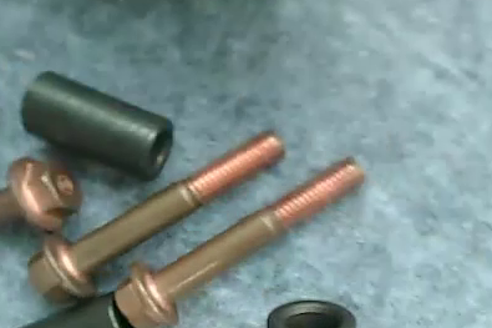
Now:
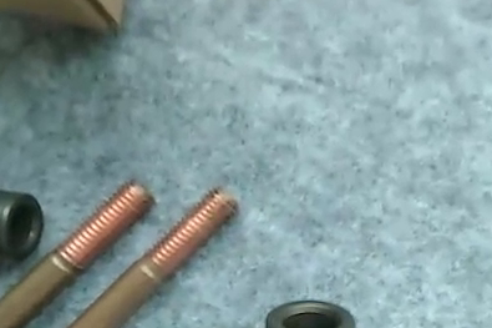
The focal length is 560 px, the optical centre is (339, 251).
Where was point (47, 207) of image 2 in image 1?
[179, 134]
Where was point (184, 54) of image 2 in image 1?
[351, 15]
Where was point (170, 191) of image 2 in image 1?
[301, 148]
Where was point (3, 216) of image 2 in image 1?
[147, 140]
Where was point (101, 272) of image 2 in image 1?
[217, 210]
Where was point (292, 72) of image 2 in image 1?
[449, 62]
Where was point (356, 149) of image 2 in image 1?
[489, 154]
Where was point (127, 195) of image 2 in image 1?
[265, 144]
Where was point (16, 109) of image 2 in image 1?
[170, 26]
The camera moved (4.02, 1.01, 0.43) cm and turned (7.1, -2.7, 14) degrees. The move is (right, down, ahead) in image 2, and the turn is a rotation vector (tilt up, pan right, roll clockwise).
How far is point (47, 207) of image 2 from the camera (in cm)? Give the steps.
Same point in image 1: (179, 134)
Lens distortion: small
Corrected for the turn = (179, 134) rotated by (-7.1, 2.7, -14) degrees = (194, 243)
Parallax in x = 194 − 47 = 147 px
Pixels from centre = 194 − 339 = -145 px
Depth = (focal length × move right − pixels from centre × move ahead) / parallax = (560 × 4.02 − (-145) × 0.43) / 147 = (2251.2 − (-62.35)) / 147 = 2313.55 / 147 = 15.7 cm
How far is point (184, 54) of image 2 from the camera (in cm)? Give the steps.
Same point in image 1: (351, 15)
Lens distortion: small
Corrected for the turn = (351, 15) rotated by (-7.1, 2.7, -14) degrees = (329, 93)
Parallax in x = 329 − 184 = 145 px
Pixels from centre = 329 − 339 = -10 px
Depth = (focal length × move right − pixels from centre × move ahead) / parallax = (560 × 4.02 − (-10) × 0.43) / 145 = (2251.2 − (-4.3)) / 145 = 2255.5 / 145 = 15.6 cm
